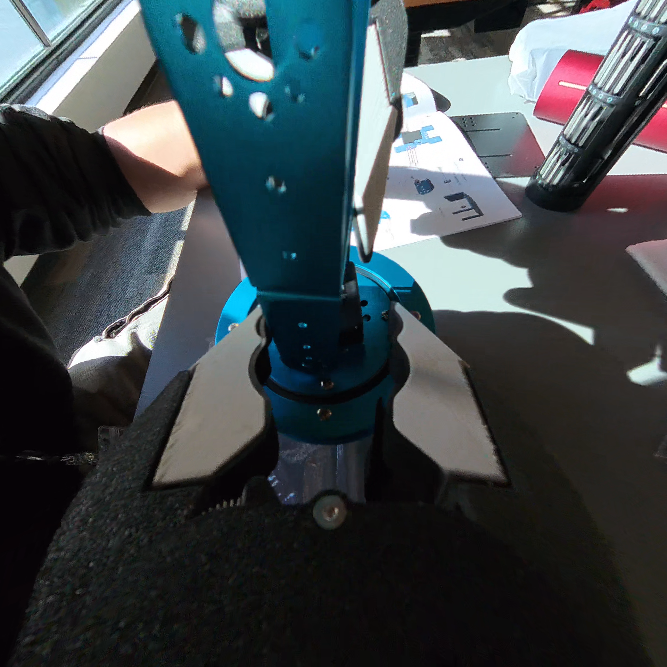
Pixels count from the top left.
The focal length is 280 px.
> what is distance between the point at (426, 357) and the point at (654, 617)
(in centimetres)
19.6 cm
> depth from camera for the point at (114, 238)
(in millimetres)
1456 mm
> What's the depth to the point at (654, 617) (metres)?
0.143 m
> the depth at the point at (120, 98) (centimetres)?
191.5 cm
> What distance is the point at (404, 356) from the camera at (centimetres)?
9.7 cm
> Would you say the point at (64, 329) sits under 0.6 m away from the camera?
Nope
